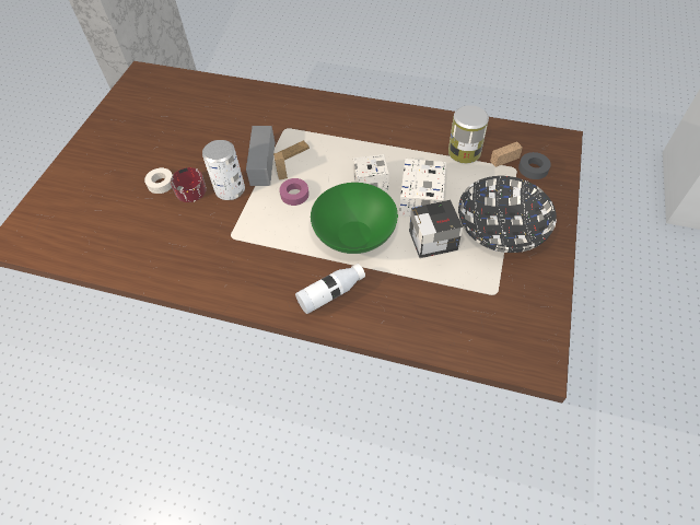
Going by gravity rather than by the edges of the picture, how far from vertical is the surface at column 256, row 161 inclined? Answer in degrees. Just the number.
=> 90
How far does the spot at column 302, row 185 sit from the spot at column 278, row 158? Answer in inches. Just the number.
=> 3.0
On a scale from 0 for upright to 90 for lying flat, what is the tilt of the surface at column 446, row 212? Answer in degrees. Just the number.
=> 90
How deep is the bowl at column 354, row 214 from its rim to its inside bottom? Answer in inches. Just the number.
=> 2.5
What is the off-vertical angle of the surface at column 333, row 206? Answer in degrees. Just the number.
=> 41
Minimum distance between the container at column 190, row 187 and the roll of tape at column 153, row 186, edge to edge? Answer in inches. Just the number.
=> 0.4
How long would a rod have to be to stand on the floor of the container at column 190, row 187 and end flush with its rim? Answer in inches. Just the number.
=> 1.4
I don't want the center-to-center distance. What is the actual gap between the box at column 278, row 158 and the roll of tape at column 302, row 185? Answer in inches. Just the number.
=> 0.8
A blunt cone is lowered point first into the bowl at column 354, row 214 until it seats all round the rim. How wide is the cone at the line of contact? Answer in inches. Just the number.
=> 6.7
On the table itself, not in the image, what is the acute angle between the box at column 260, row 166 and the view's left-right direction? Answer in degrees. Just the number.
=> 90
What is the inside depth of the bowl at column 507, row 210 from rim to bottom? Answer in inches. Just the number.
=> 1.8
